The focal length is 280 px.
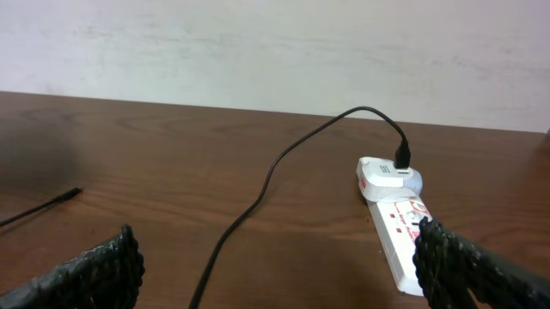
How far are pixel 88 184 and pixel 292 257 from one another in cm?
29.3

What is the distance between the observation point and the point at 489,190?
1.335ft

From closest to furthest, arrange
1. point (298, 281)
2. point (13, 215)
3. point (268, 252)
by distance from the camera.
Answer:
point (298, 281) → point (268, 252) → point (13, 215)

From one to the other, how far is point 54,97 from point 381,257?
74.5 centimetres

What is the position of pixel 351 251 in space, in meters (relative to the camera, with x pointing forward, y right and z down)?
(0.301, 0.086, 0.107)

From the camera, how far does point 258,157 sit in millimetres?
455

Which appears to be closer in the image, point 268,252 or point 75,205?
point 268,252

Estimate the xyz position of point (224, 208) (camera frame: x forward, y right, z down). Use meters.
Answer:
(0.350, -0.060, 0.069)

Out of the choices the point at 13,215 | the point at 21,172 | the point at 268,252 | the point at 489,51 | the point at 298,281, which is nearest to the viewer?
the point at 298,281

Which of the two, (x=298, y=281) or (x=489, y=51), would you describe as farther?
(x=489, y=51)

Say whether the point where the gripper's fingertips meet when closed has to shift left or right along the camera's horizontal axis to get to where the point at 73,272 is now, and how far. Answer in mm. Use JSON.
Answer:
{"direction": "left", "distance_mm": 50}

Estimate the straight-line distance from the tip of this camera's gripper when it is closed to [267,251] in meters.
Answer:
0.213

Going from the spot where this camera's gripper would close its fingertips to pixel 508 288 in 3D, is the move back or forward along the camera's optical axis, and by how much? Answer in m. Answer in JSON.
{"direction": "back", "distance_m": 0.035}

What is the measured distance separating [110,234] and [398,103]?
0.568m

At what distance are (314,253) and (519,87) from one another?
1.890 feet

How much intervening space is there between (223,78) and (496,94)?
1.847ft

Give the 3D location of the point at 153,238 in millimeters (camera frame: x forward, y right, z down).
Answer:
(305, -131, 94)

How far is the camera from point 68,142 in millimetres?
473

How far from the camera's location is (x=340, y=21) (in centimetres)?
52.1

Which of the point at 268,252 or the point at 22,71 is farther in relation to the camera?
the point at 22,71

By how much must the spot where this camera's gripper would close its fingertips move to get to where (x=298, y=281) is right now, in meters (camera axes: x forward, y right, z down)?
(0.174, 0.025, 0.089)

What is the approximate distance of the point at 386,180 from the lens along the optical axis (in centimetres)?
32.4

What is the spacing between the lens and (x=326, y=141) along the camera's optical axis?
0.511 metres

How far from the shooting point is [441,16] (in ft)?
1.665

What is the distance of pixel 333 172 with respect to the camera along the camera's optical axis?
42.8 cm

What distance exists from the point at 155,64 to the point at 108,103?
0.493 feet

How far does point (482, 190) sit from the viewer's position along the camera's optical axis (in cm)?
40.4
